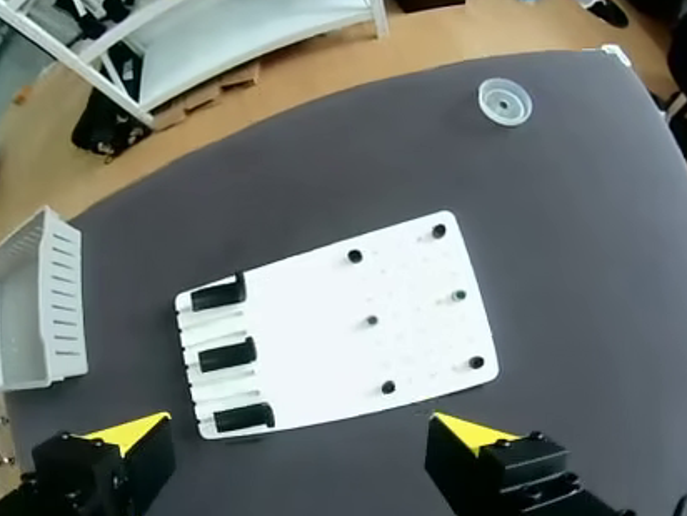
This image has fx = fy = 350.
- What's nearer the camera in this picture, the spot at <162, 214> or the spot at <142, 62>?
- the spot at <162, 214>
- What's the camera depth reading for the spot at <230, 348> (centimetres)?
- about 30.0 cm
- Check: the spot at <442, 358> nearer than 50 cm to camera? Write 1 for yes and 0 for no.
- 1
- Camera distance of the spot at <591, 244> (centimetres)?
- about 29.3 cm
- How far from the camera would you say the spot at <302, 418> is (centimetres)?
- about 29.9 cm
